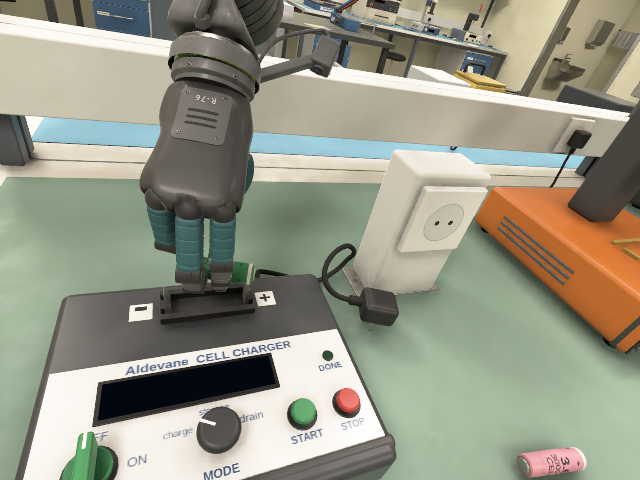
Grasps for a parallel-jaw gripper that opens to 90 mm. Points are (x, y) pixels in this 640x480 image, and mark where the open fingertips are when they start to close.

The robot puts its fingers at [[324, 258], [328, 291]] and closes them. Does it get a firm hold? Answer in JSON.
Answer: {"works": false, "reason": "slips"}

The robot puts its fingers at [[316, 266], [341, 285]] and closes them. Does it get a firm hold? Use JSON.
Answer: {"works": true}

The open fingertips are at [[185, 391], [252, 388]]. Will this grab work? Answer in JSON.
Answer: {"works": false, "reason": "misses"}

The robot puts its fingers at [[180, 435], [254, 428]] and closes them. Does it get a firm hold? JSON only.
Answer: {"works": true}

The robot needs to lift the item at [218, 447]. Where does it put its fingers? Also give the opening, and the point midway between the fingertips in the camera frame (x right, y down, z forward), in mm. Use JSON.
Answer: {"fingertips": [[177, 442], [255, 436]], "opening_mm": 50, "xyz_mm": [-68, 132, 233]}

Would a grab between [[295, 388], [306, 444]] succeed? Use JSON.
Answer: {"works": true}

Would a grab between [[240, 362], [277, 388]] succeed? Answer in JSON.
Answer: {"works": false, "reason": "misses"}

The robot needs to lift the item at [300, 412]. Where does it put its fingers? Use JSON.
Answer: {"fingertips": [[275, 404], [327, 425]]}

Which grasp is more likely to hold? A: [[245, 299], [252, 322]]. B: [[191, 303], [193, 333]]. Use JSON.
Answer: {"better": "B", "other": "blocked"}

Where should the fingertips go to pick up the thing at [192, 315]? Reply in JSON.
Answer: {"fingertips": [[208, 303], [211, 328]]}

